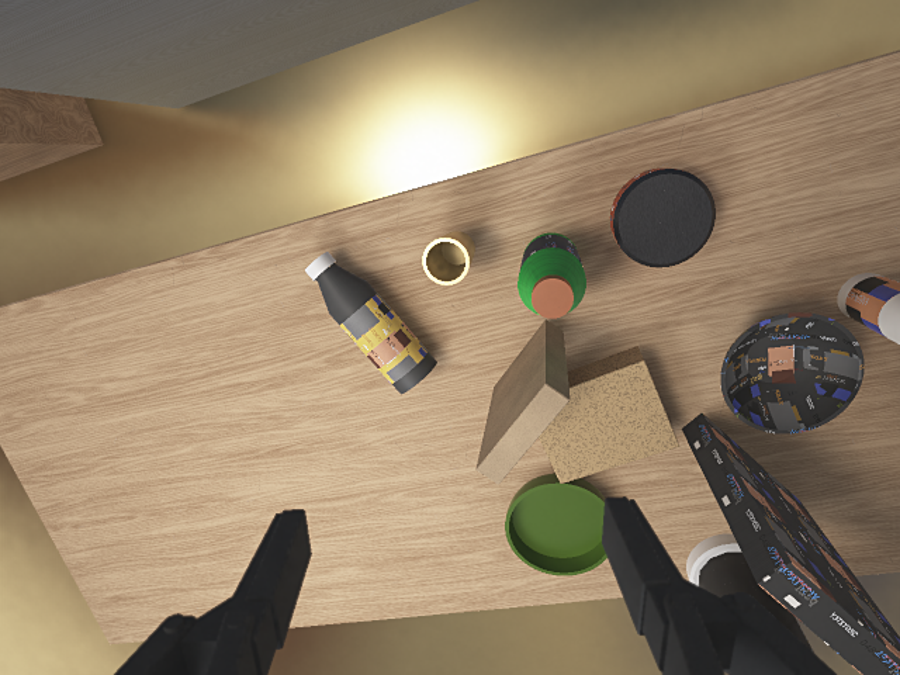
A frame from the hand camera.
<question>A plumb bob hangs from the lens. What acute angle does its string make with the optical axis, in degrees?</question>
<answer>21°</answer>
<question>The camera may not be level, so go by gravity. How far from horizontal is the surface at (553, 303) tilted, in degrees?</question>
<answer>0°</answer>
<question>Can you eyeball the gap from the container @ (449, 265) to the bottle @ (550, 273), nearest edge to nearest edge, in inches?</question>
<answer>2 inches</answer>
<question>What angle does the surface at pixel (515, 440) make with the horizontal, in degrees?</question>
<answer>0°</answer>
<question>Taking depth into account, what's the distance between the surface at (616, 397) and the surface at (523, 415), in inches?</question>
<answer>6 inches</answer>
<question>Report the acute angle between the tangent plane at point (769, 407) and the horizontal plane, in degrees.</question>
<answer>51°</answer>
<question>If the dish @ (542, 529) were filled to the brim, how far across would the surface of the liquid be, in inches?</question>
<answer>4 inches</answer>
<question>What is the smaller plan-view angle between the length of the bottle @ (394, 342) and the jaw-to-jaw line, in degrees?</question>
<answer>51°</answer>
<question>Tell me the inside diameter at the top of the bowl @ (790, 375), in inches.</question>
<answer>4 inches</answer>
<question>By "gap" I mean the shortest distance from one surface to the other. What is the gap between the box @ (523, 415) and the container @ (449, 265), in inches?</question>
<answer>4 inches</answer>
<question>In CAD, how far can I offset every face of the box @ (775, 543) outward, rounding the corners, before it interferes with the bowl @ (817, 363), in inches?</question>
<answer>1 inch</answer>
